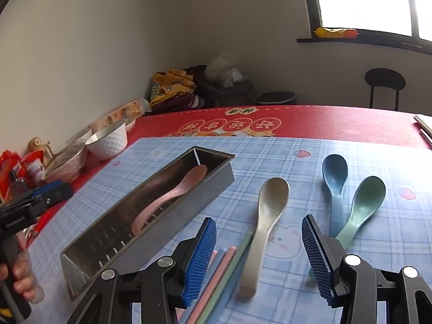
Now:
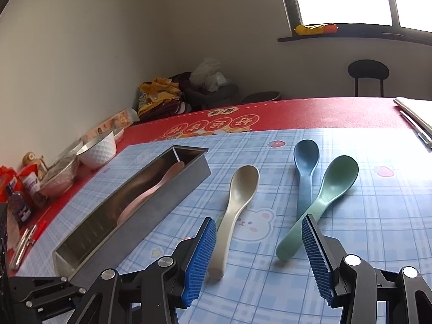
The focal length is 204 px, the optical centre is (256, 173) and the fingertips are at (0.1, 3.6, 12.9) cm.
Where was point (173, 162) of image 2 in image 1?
[193, 164]
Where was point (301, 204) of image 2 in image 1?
[334, 224]
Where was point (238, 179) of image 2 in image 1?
[268, 191]
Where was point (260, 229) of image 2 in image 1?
[291, 246]
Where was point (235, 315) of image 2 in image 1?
out of view
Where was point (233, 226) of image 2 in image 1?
[266, 243]
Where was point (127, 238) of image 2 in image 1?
[147, 247]
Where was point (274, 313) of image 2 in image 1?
out of view
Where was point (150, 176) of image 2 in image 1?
[169, 178]
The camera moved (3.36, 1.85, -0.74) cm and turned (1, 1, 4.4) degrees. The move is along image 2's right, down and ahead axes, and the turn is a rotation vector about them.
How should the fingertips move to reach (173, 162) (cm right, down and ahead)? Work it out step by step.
Match in image 1: (193, 164)
Lens distortion: too large to triangulate
Depth by eye ≈ 33.9 cm
Right of the camera ≈ -14.8 cm
Down from the camera ≈ -2.0 cm
Offset = (right, down, depth) - fingertips = (-14.8, -2.0, 33.9) - (0.1, 3.6, 12.9) = (-14.9, -5.6, 21.0) cm
If I closed now, would that point be between the fingertips? no
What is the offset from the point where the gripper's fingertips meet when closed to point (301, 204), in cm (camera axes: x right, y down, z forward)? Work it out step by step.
Match in image 1: (334, 224)
Lens distortion: too large to triangulate
Depth by eye ≈ 19.8 cm
Right of the camera = (x - centre x) · depth / focal length = (301 - 256) · 19.8 / 204 = 4.4 cm
Down from the camera = (y - centre y) · depth / focal length = (204 - 173) · 19.8 / 204 = 3.0 cm
Offset = (right, down, depth) - fingertips = (4.4, 3.0, 19.8) - (0.1, 3.6, 12.9) = (4.3, -0.6, 6.9) cm
If I closed now, would that point be between the fingertips? no
